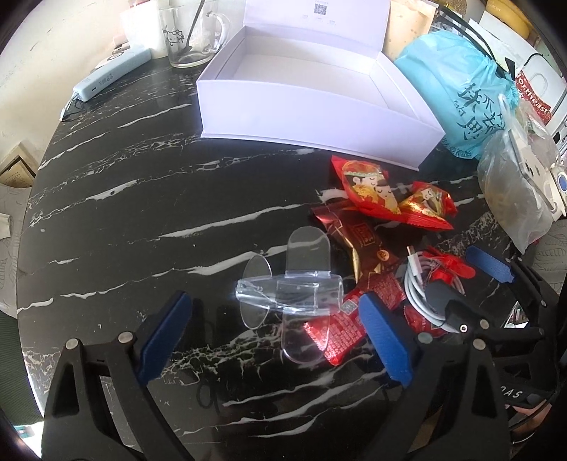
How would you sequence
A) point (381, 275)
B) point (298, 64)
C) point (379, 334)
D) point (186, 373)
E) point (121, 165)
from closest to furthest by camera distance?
point (379, 334) → point (186, 373) → point (381, 275) → point (121, 165) → point (298, 64)

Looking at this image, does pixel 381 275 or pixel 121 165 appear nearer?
pixel 381 275

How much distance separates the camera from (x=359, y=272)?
0.127 meters

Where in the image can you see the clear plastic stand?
[289,293]

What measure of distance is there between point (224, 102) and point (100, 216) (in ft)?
0.451

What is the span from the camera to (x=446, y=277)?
12.7cm

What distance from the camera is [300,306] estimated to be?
112 mm

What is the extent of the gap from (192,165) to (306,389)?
184 mm

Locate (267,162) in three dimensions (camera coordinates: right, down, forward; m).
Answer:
(-0.007, -0.054, 0.174)

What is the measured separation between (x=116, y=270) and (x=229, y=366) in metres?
0.102

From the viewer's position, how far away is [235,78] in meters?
0.226

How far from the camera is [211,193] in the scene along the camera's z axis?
0.156 metres

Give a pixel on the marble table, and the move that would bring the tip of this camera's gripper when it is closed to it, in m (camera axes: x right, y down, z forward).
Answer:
[124,213], offset (-0.119, -0.046, 0.011)

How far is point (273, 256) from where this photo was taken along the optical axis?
5.57 inches

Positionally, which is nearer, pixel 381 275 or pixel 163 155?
pixel 381 275

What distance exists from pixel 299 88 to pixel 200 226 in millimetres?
121

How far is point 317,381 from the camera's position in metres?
0.110

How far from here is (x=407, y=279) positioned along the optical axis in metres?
0.137

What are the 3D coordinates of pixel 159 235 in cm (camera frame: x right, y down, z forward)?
(-8.2, 0.5, 13.8)
